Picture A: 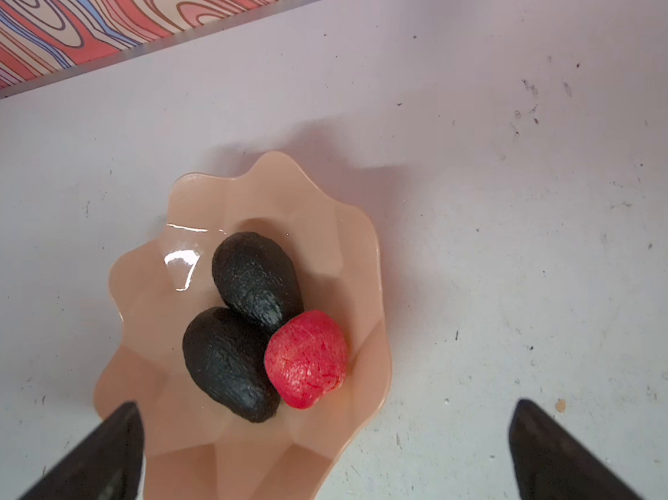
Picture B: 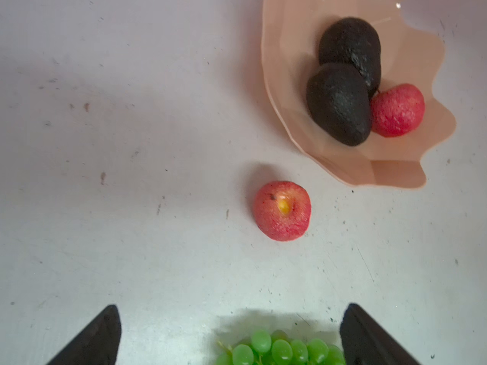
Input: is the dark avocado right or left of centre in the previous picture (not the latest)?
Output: Left.
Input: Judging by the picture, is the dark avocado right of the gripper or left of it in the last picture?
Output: Right.
